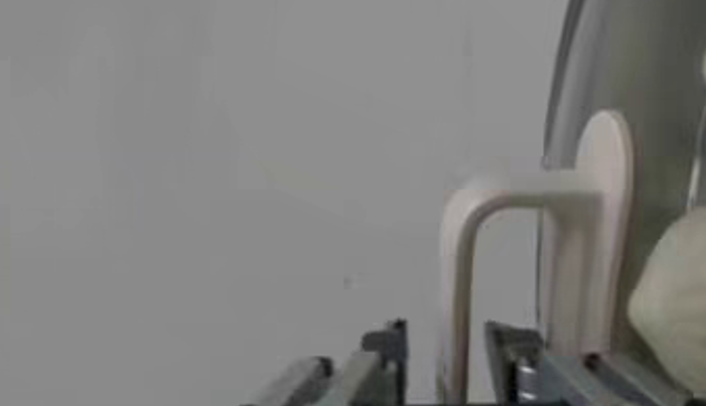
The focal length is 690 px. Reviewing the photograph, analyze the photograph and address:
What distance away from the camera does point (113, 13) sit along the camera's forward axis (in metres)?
0.48

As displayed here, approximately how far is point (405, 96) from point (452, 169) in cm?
6.2

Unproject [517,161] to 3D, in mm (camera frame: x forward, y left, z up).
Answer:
(484, -119, 30)

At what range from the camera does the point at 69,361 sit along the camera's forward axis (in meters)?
0.52

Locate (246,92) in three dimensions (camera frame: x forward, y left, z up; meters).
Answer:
(0.481, 0.072, 0.076)

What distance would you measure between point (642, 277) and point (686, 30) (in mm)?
103

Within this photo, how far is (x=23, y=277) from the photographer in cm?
51.7

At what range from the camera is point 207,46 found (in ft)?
1.57

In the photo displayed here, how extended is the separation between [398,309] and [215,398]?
0.15m

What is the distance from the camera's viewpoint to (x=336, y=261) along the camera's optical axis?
0.50 meters

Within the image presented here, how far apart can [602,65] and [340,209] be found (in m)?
0.25

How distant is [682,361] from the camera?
0.833 ft

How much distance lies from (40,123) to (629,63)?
15.89 inches

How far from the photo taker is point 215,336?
1.671ft

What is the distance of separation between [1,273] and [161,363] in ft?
0.43

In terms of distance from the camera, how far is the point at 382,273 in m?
0.50

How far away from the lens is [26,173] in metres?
0.51

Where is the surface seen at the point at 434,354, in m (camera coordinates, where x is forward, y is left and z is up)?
(0.508, -0.061, -0.112)
